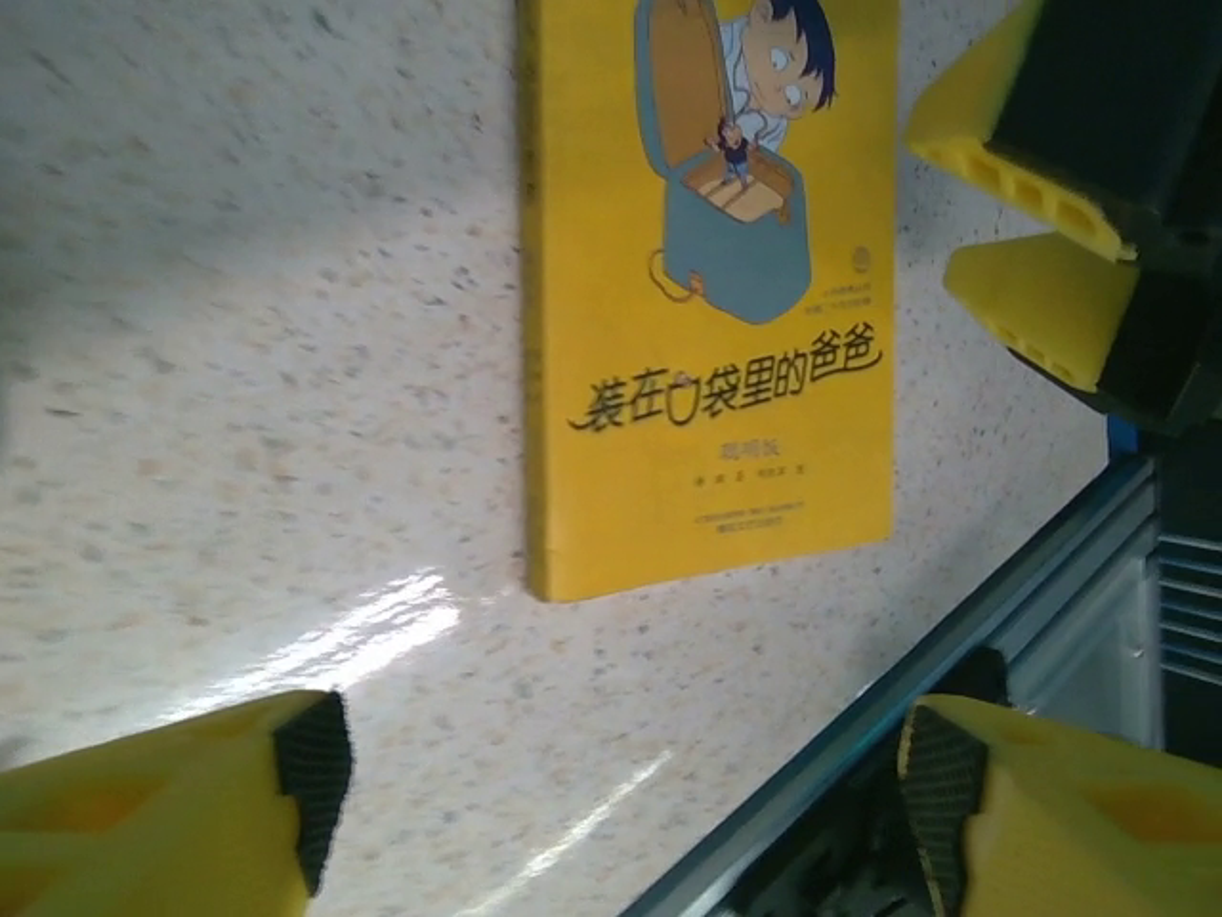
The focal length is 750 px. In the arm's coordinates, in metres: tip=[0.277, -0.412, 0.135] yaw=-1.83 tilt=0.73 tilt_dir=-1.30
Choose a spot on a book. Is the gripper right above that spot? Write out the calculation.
Book: pixel (716, 325)
Going straight down, the gripper lands at: (332, 543)
Offset right in the picture ≈ 0.115 m
Offset up in the picture ≈ 0.056 m
Picture right, in the arm's axes = (cos(yaw), sin(yaw)) = (cos(-1.83), sin(-1.83)) = (-0.256, -0.967)
Picture up, in the arm's axes = (-sin(yaw), cos(yaw)) = (0.967, -0.256)
Move = offset right × picture right + offset up × picture up = 0.115 × (-0.256, -0.967) + 0.056 × (0.967, -0.256) = (0.025, -0.126) m
Goal = tip + move = (0.277, -0.412) + (0.025, -0.126) = (0.302, -0.538) m
Distance to move = √(0.025² + (-0.126)²) = 0.128 m
Lined up (within 0.02 m)? 0.128 ≥ 0.02, so no
